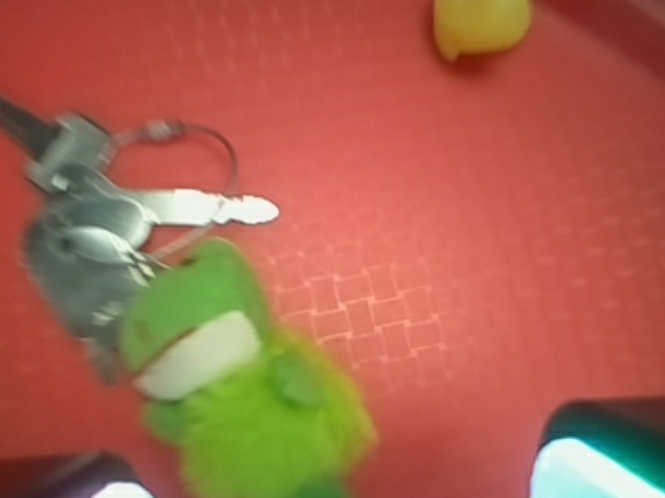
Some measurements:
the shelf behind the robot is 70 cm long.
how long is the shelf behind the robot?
70 cm long

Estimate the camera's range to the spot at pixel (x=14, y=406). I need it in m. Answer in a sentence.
The estimated depth of the spot at pixel (x=14, y=406) from the camera is 0.128 m.

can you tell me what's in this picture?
a bunch of keys on a wire ring and a fuzzy green toy animal lie on a red textured surface, with a small yellow object near the top and parts of the gripper at the bottom edge.

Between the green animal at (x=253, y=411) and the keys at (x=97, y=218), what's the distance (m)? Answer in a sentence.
Measured in 3D, the distance from the green animal at (x=253, y=411) to the keys at (x=97, y=218) is 0.072 m.

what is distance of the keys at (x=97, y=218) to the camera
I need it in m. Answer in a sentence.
The depth of the keys at (x=97, y=218) is 0.139 m.

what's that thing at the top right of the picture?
it's a small, smooth yellow object, only partly in view.

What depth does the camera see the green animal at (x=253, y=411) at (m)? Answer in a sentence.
By my estimate, the green animal at (x=253, y=411) is 0.101 m from the camera.

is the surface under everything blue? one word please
no

